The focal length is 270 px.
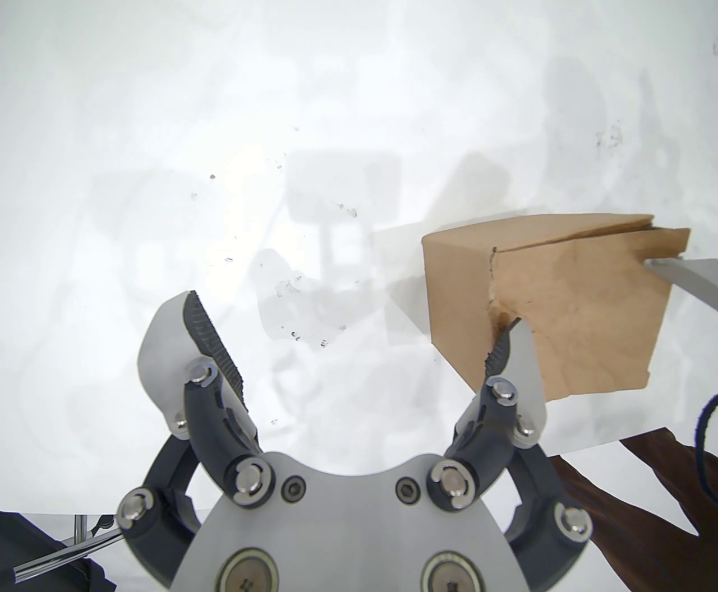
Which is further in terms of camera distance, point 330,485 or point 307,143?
point 307,143

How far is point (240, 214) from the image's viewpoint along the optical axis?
163mm

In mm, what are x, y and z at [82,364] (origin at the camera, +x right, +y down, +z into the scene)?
(-189, 45, 179)

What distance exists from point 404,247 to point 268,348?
117mm

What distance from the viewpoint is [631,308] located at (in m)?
0.10

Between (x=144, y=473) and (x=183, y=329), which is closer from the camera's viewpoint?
(x=183, y=329)

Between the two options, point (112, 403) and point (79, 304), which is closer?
point (79, 304)

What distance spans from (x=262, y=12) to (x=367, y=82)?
6.7cm

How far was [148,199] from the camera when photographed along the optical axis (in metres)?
0.15

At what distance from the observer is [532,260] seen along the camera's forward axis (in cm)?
10.7

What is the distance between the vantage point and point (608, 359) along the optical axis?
113 mm

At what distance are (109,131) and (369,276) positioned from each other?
0.574ft

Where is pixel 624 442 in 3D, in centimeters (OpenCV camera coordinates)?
(85.6, 43.8, 75.7)

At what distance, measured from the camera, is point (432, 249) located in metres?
0.17

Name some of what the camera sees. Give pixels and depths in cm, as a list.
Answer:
- carton (572, 303): 11.3 cm

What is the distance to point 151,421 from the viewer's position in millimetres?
197

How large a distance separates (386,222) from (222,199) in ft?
0.34

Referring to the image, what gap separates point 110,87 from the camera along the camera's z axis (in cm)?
13.5
